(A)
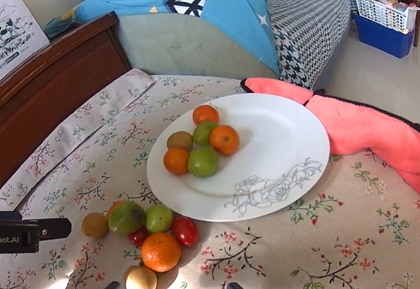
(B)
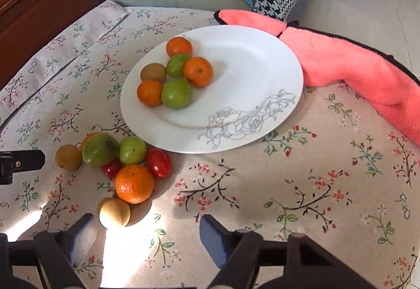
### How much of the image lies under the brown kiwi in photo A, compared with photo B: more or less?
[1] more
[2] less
2

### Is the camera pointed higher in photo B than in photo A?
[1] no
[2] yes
1

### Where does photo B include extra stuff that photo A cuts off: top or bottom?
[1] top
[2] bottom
2

